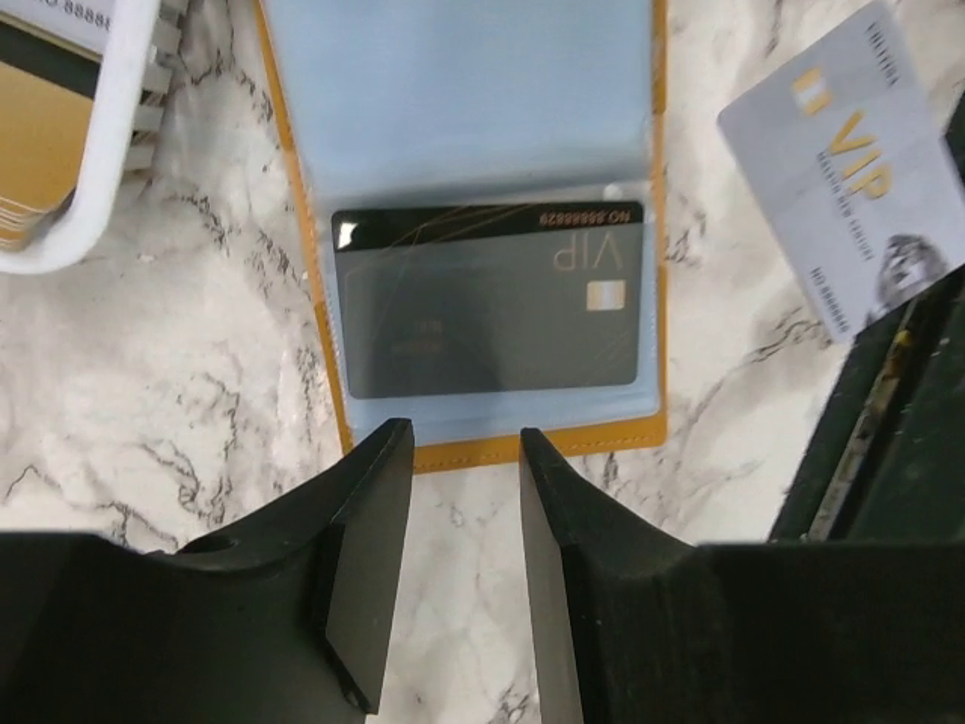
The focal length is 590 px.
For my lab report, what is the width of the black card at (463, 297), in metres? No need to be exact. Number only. 0.05
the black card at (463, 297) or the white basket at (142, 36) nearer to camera white basket
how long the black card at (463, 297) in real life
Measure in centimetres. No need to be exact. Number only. 8
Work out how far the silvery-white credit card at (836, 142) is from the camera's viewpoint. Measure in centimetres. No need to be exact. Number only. 17
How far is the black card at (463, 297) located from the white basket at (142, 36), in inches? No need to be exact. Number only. 4
